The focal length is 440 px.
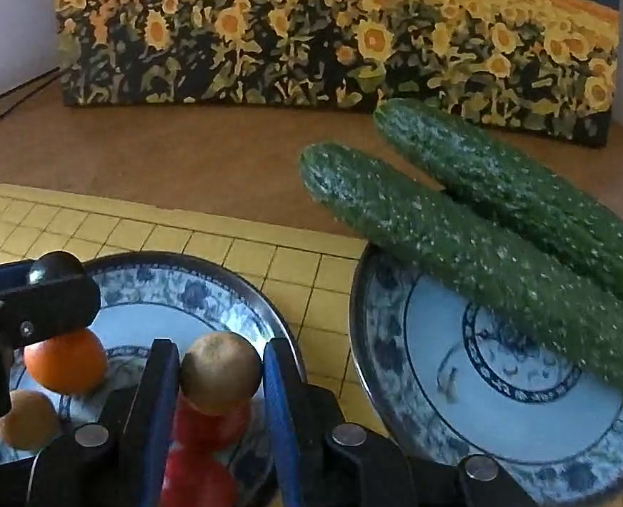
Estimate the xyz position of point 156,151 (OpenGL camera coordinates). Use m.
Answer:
(-0.110, 0.074, -0.295)

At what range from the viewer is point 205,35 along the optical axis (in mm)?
308

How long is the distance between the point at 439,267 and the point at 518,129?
0.712 feet

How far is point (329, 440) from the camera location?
81 mm

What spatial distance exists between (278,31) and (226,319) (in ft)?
0.750

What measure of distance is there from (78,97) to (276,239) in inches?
9.98

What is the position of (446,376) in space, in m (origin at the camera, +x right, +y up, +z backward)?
(0.058, -0.051, -0.175)

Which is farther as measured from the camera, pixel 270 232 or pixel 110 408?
pixel 270 232

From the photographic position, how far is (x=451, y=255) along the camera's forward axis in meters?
0.169

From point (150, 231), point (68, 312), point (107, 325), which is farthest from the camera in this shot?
point (150, 231)

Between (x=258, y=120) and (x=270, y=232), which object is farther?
(x=258, y=120)

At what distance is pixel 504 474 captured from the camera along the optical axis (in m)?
0.071

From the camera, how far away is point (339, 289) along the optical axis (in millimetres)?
212

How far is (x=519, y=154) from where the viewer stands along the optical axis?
0.196 m

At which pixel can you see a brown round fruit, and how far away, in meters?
[221,372], 0.114 meters

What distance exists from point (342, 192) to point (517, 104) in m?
0.219

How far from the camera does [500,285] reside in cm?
16.1

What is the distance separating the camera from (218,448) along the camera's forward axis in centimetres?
13.7
